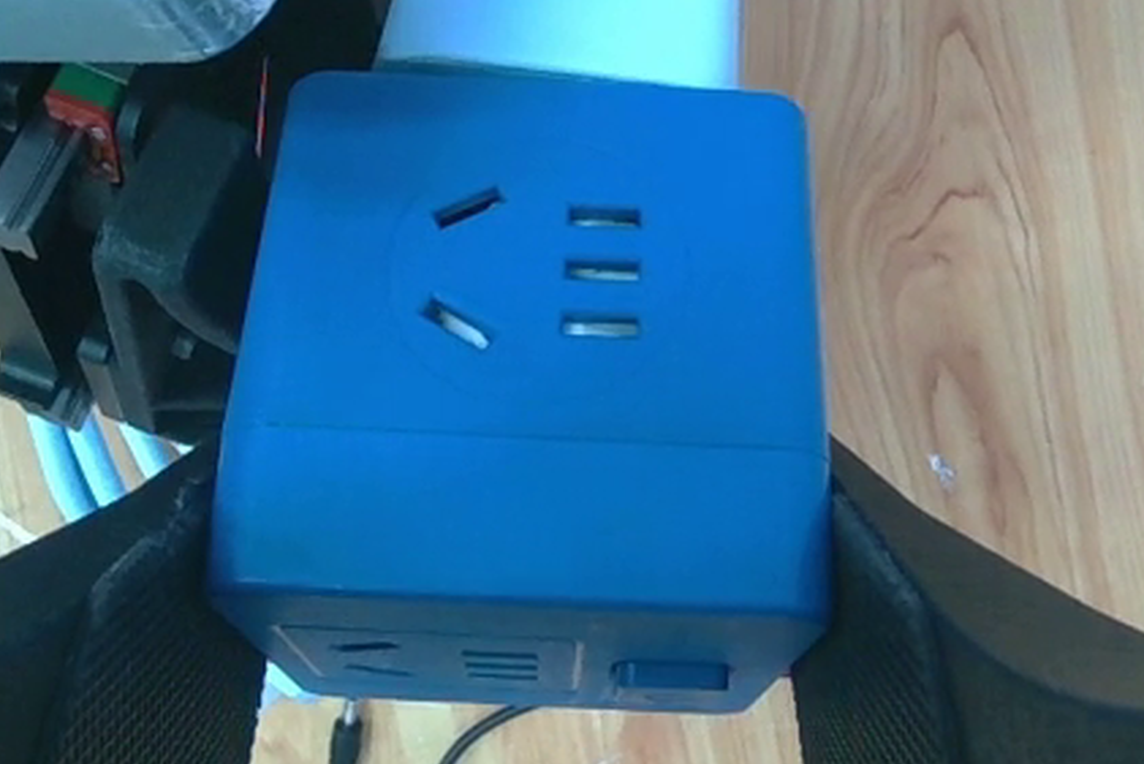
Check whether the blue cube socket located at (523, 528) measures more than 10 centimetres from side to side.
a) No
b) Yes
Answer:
a
